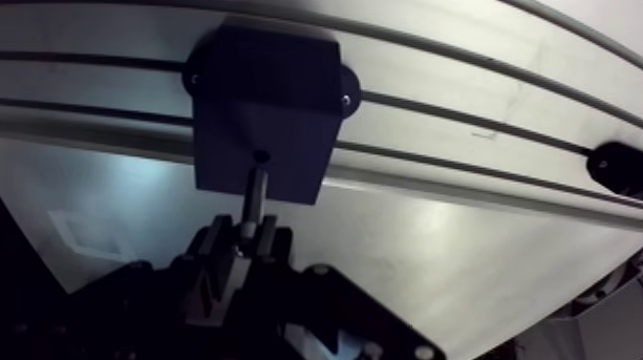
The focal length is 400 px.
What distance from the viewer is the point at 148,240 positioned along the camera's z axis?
39.7 cm

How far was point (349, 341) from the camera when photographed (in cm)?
10.6

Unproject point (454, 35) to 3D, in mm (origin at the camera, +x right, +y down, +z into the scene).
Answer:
(82, -90, 228)

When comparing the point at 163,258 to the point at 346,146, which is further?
the point at 163,258

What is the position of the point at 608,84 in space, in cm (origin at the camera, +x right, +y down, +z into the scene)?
(22.0, -7.5, 24.4)

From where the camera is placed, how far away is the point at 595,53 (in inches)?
8.86

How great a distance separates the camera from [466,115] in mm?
285

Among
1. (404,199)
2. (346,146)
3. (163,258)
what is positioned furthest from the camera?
(163,258)

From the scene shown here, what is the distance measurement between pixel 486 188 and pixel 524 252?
12.9cm

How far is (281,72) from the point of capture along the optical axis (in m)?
0.207

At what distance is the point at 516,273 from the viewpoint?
451 millimetres

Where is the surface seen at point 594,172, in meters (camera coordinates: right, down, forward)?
(0.248, -0.008, 0.304)

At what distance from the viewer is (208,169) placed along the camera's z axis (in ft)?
0.728

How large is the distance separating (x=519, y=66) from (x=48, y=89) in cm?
34.7

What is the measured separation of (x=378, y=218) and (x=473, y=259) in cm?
14.3

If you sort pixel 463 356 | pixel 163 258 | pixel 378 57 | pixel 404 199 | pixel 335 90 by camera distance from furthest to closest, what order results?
pixel 463 356, pixel 163 258, pixel 404 199, pixel 378 57, pixel 335 90

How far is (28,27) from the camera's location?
0.212 m

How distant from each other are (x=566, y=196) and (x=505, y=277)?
15.1 cm

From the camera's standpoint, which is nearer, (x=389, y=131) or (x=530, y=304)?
(x=389, y=131)

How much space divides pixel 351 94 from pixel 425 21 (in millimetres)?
68

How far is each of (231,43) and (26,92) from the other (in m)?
0.191

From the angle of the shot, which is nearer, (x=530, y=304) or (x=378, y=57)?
(x=378, y=57)

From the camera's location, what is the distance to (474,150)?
30.6 cm
